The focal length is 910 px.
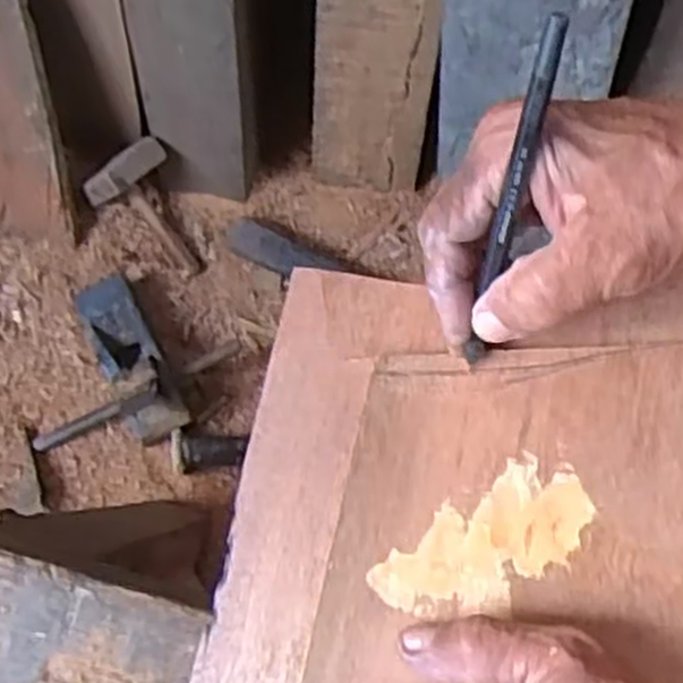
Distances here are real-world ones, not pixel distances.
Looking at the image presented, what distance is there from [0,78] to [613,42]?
1.845ft

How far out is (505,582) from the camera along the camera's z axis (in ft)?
1.161

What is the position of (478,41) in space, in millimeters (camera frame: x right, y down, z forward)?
(115, -251, 759)

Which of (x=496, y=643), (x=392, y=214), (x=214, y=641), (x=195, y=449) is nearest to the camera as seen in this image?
(x=496, y=643)

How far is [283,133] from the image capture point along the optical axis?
3.407ft

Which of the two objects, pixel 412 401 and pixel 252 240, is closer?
pixel 412 401

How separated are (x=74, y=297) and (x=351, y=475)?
705mm

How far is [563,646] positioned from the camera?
1.057 ft

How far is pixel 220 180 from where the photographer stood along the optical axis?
3.300ft

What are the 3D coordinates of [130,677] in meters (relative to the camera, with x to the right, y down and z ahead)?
(-0.086, 0.137, 0.372)

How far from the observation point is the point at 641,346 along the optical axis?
0.372 m

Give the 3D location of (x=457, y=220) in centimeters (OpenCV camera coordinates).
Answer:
(4.2, -4.4, 33.2)

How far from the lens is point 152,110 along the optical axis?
91.6 cm

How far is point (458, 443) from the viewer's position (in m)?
0.366

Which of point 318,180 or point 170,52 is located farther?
point 318,180

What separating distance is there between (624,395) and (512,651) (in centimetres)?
11.2

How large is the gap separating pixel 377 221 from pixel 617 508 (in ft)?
2.318

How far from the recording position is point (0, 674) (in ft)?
1.222

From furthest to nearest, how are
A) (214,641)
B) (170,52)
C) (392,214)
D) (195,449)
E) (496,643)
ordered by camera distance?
(392,214)
(195,449)
(170,52)
(214,641)
(496,643)

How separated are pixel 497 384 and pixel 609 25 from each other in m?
0.450

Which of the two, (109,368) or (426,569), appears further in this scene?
(109,368)

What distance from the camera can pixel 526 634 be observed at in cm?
32.7

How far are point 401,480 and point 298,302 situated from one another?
8.7 cm
